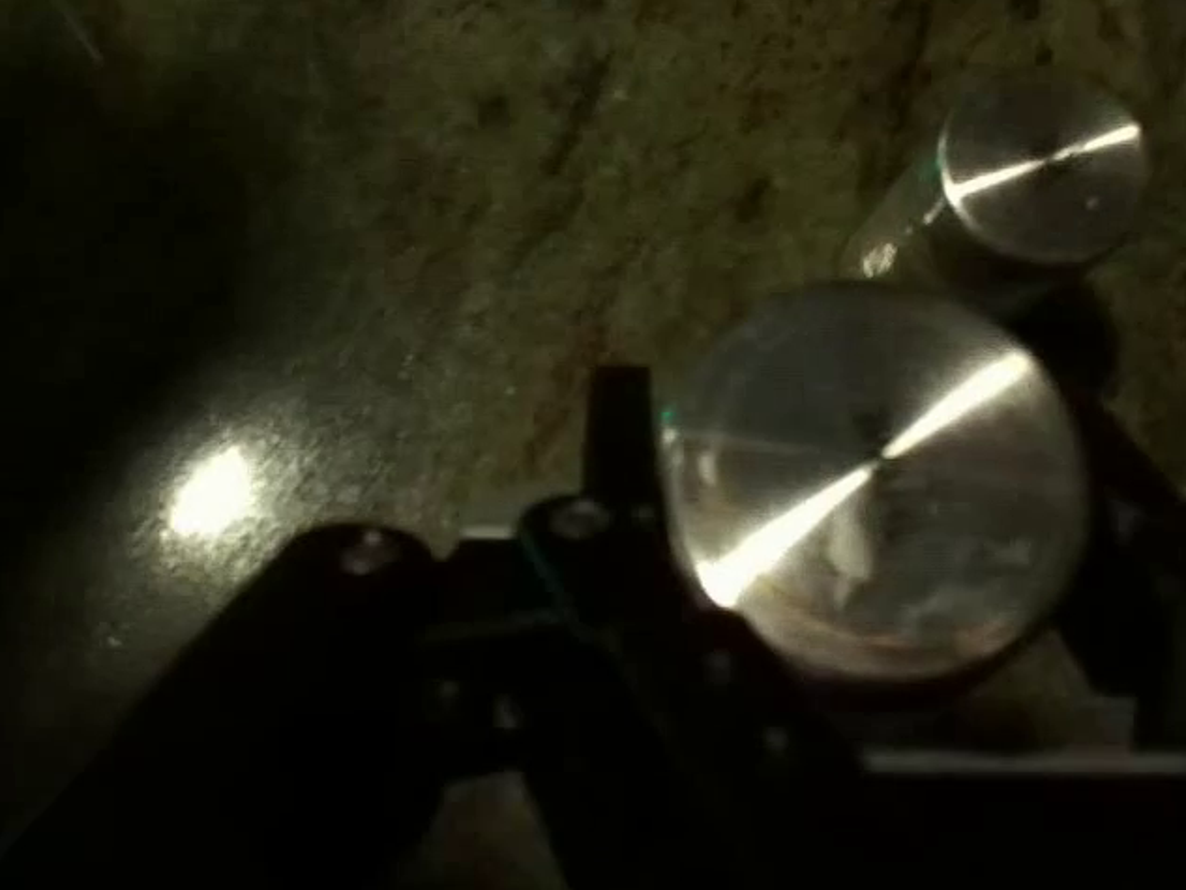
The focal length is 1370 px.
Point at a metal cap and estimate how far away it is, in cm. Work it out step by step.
Position in the image: (879, 491)
Edges: (706, 356), (1052, 610)
Apparent size = √((1052 − 706)² + (610 − 356)²) = 429 px
Actual size ≈ 4.3 cm
Distance = focal length × actual size / apparent size = 1370 × 4.3 / 429 = 13.7 cm
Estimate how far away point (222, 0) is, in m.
0.372
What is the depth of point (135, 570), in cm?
33.1
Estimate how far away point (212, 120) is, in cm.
36.3
